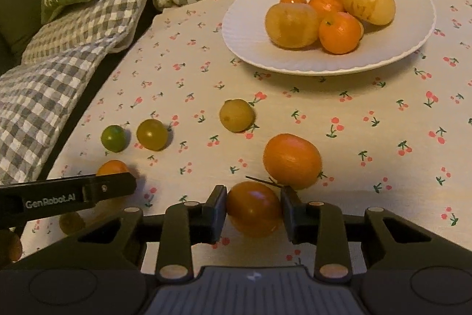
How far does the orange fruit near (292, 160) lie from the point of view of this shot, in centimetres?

16.4 centimetres or so.

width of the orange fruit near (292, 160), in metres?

I'd say 0.039 metres.

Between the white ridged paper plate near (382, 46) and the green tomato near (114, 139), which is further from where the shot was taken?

The green tomato is the more distant one.

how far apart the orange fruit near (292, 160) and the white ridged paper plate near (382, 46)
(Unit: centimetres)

roughly 12.9 centimetres

